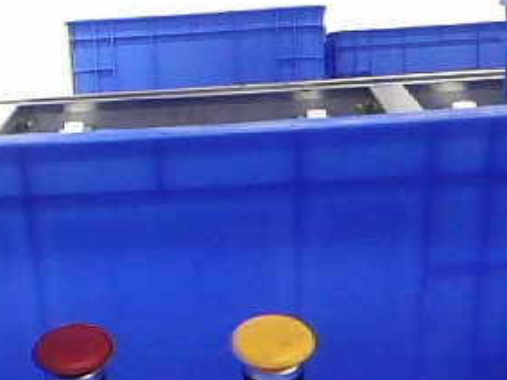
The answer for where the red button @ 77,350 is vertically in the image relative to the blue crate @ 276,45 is down.
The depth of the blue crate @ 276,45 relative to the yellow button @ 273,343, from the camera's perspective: farther.
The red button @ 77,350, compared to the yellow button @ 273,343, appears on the left side in the image.
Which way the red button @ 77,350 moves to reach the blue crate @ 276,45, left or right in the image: right.
